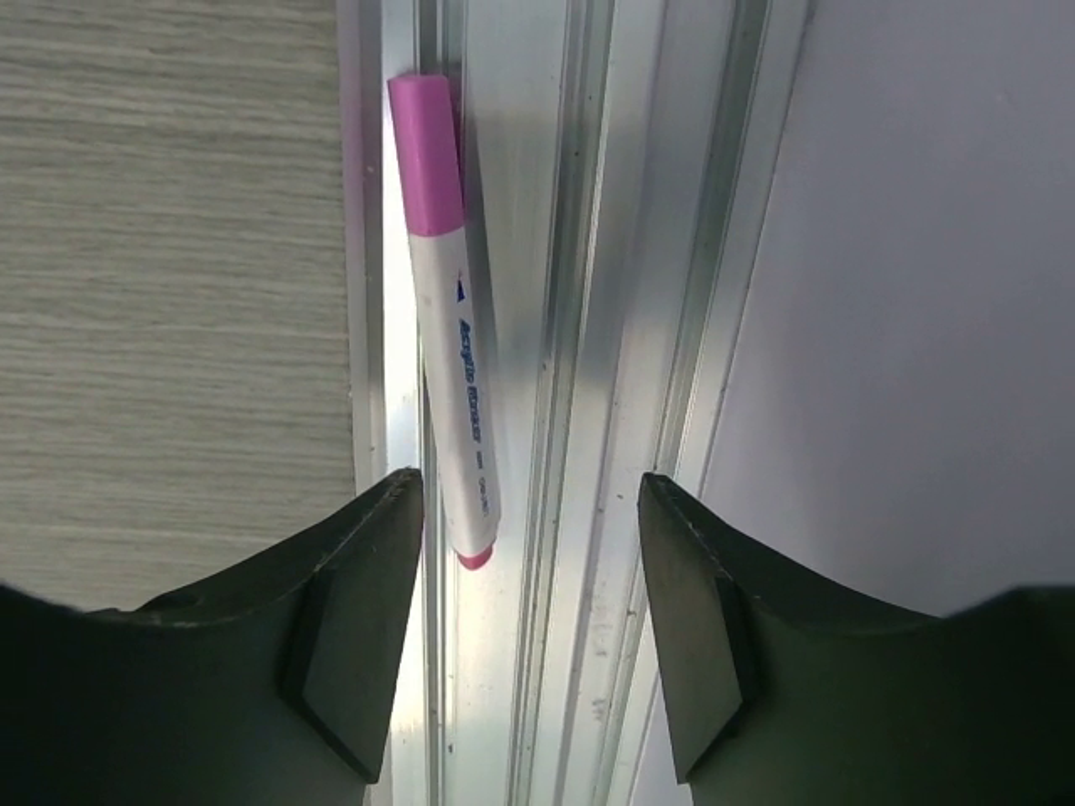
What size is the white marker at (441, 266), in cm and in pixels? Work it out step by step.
Physical size: about 12.2 cm
Opposite edges: (416, 76), (480, 564)
Size in the image = sqrt((480 - 416)^2 + (564 - 76)^2) = 492 px
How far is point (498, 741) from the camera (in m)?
0.24
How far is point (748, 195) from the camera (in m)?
0.16
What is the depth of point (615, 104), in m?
0.14
